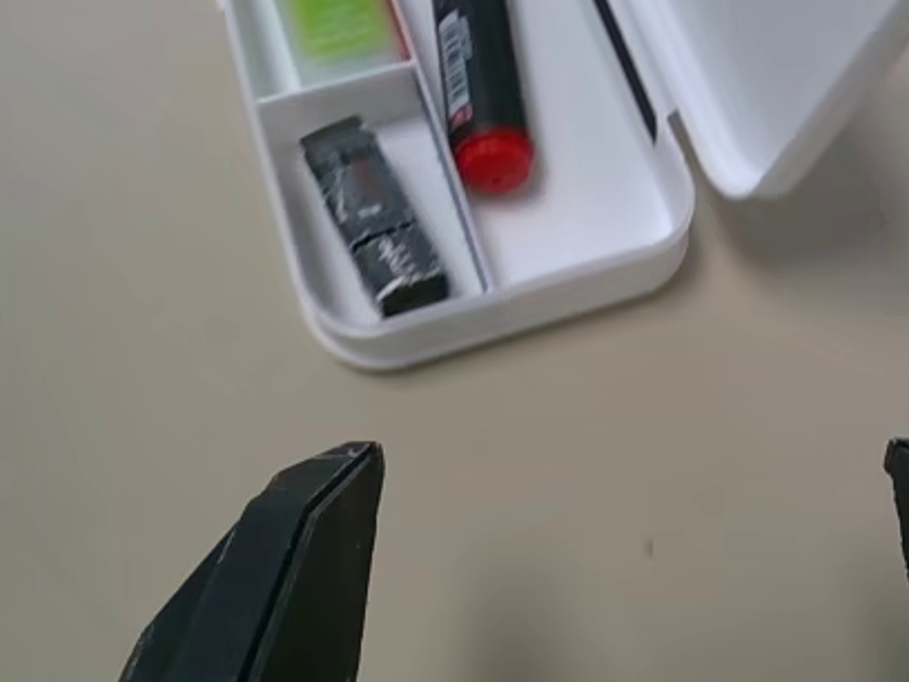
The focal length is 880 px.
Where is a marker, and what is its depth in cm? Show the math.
Pixel: (484, 110)
Endpoints: (439, 45), (512, 32)
Apparent size = √((512 - 439)² + (45 - 32)²) = 74 px
Actual size ≈ 1.7 cm
Distance = focal length × actual size / apparent size = 880 × 1.7 / 74 = 20.2 cm
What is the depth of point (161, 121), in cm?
20.5
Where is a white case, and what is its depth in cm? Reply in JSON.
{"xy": [767, 5], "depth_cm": 16.7}
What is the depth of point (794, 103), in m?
0.163
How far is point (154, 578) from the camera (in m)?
0.170
